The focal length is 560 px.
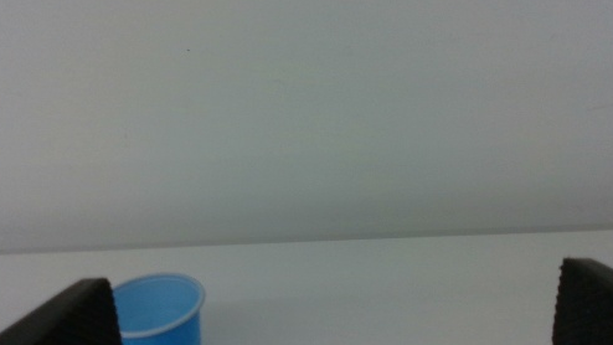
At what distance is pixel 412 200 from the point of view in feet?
2.188

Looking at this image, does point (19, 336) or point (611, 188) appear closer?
point (19, 336)

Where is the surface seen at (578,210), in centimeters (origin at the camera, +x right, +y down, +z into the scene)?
(32.8, 4.6, 67.5)

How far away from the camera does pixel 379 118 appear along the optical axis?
63.0 cm

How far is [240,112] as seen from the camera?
626 millimetres

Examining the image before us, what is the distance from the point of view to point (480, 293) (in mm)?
503

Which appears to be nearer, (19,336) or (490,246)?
(19,336)

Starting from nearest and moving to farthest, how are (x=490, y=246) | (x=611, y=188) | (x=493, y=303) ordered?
(x=493, y=303) < (x=490, y=246) < (x=611, y=188)

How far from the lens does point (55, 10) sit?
58.8 cm

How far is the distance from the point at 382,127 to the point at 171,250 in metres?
0.269

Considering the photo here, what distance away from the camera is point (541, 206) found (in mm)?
672

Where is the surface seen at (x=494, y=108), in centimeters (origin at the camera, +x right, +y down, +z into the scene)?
(21.0, -7.2, 62.8)

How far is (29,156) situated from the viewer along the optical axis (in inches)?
25.52

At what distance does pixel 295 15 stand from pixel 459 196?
284 millimetres

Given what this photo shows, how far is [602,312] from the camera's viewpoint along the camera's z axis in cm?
10.0

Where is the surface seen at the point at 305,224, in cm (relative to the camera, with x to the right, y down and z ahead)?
(-0.1, 6.2, 67.6)

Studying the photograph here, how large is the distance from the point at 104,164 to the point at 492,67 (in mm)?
449

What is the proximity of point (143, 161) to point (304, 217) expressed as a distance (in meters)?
0.199

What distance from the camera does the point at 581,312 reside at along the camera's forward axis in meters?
0.107

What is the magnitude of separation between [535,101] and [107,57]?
471 mm

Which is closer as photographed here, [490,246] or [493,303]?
[493,303]

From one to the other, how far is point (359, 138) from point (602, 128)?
0.276 meters

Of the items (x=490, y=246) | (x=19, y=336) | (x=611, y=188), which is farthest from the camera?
(x=611, y=188)
